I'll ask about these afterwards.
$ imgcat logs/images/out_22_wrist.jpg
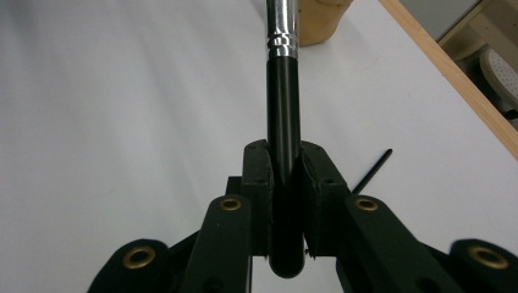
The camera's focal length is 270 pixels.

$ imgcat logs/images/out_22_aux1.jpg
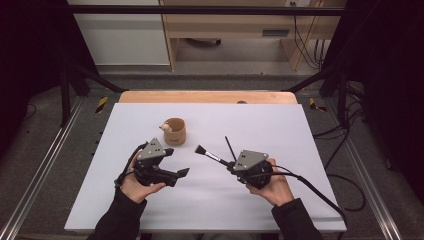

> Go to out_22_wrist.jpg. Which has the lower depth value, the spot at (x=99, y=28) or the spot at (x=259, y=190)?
Of the spot at (x=99, y=28) and the spot at (x=259, y=190), the lower depth value goes to the spot at (x=259, y=190).
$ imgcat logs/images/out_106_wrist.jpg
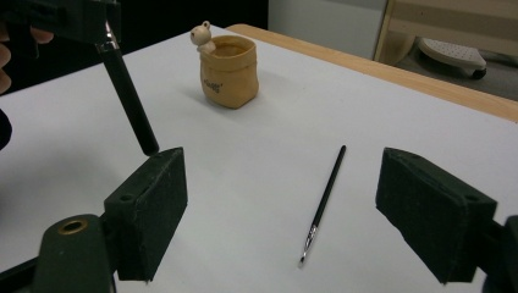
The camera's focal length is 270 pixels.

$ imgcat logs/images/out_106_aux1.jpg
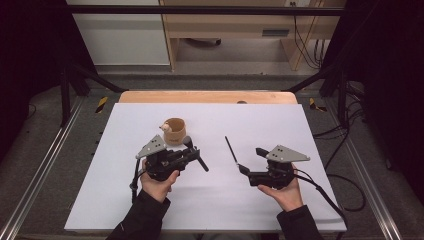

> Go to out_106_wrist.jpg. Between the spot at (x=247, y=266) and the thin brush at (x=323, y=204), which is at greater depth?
Between the thin brush at (x=323, y=204) and the spot at (x=247, y=266), the one that lies farther from the camera is the thin brush at (x=323, y=204).
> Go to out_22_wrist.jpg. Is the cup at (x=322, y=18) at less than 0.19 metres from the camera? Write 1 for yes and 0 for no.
0
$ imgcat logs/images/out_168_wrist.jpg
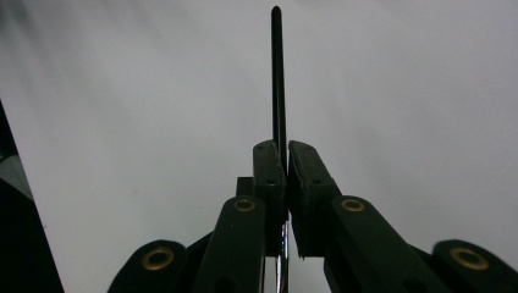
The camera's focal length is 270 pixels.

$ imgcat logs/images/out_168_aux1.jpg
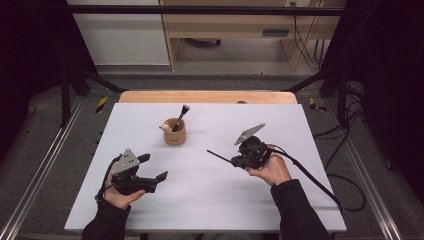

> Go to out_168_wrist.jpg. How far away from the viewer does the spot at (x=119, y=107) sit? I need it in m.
In camera coordinates, the spot at (x=119, y=107) has a depth of 0.228 metres.
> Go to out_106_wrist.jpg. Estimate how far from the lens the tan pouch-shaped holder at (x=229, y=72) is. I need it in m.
The tan pouch-shaped holder at (x=229, y=72) lies at roughly 0.337 metres from the camera.
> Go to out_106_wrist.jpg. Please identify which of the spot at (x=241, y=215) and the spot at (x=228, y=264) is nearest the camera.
Between the spot at (x=241, y=215) and the spot at (x=228, y=264), the one closer to the camera is the spot at (x=228, y=264).
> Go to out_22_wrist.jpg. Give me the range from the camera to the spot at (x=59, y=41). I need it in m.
The range from the camera to the spot at (x=59, y=41) is 0.229 metres.
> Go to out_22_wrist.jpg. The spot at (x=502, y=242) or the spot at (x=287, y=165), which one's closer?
Of the two, the spot at (x=287, y=165) and the spot at (x=502, y=242), the one nearest the camera is the spot at (x=287, y=165).
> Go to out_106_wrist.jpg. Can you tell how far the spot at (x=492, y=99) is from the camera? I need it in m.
In camera coordinates, the spot at (x=492, y=99) has a depth of 0.395 metres.
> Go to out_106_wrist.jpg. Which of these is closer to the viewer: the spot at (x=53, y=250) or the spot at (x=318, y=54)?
Between the spot at (x=318, y=54) and the spot at (x=53, y=250), the nearer to the camera turns out to be the spot at (x=53, y=250).
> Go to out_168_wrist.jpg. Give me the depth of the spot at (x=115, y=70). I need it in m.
Seen from the camera, the spot at (x=115, y=70) lies at a depth of 0.240 metres.
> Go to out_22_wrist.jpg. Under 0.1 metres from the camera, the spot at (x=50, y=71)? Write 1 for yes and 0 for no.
0
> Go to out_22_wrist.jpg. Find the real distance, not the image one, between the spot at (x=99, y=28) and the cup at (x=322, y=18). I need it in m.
As the crow flies, the spot at (x=99, y=28) to the cup at (x=322, y=18) is 0.220 metres.
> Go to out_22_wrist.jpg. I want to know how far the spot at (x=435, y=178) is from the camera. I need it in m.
The spot at (x=435, y=178) has a depth from the camera of 0.274 metres.
